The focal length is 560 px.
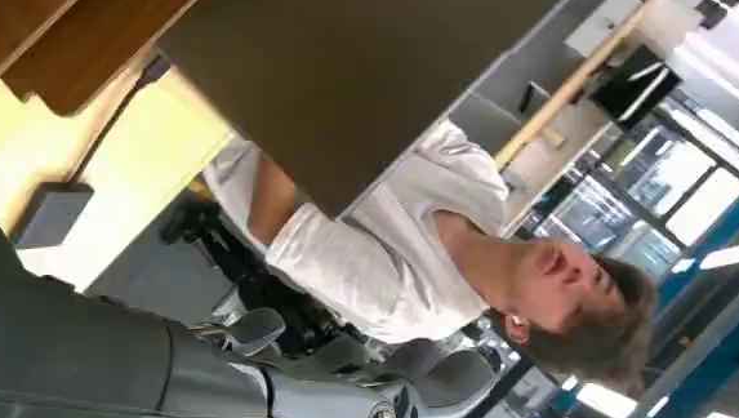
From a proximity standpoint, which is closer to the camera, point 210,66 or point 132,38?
point 132,38

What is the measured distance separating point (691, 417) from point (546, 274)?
11.438 ft

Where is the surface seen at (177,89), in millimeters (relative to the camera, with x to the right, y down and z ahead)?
(-185, -115, 527)

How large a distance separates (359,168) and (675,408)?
395.8 cm

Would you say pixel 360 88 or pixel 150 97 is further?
pixel 150 97

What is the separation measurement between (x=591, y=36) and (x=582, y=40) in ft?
0.139

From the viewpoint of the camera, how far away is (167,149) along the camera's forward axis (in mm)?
575

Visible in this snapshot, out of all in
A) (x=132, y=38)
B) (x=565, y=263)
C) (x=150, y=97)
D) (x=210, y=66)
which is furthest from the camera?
(x=565, y=263)

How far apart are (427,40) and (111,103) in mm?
297

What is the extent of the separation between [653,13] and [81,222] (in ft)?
9.361

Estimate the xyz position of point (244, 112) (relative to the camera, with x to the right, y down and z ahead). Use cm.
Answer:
(-7.8, -5.9, 34.2)

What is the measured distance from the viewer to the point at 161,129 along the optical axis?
1.802 feet

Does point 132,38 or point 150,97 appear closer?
point 132,38

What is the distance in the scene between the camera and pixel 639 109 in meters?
2.959

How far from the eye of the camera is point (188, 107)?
0.558m

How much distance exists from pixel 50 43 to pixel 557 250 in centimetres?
69.0

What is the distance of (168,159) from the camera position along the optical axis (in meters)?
0.590

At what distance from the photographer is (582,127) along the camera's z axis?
2960 mm

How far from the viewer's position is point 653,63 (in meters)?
2.907

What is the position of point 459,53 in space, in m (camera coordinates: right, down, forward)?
(0.049, -0.085, 0.308)

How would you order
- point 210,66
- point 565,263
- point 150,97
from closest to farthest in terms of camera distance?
point 210,66 < point 150,97 < point 565,263

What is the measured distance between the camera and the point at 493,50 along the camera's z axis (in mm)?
302

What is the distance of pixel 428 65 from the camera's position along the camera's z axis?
1.022ft
